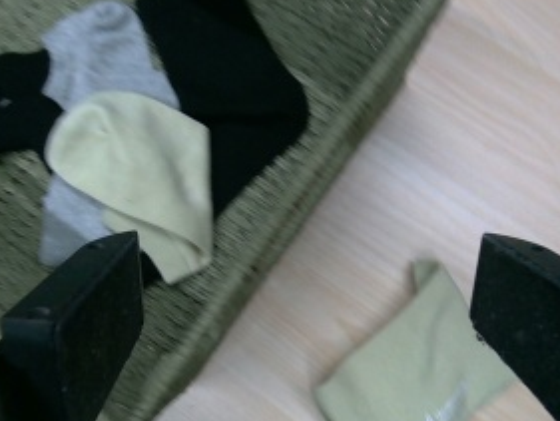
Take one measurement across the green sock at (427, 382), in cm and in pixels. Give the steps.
Actual span ≈ 7.7 cm
Opposite edges: (373, 333), (466, 417)
Span in the image = √((466 − 373)² + (417 − 333)²) = 125 px
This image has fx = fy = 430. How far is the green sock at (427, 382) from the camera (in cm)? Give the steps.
Depth = focal length × actual span ÷ span in the image = 430 × 7.7 ÷ 125 = 26.5 cm
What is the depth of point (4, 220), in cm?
30.3
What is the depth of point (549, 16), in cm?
29.8
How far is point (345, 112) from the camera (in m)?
0.179
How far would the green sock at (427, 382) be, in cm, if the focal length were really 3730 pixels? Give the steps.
Depth = focal length × actual span ÷ span in the image = 3730 × 7.7 ÷ 125 = 229.8 cm
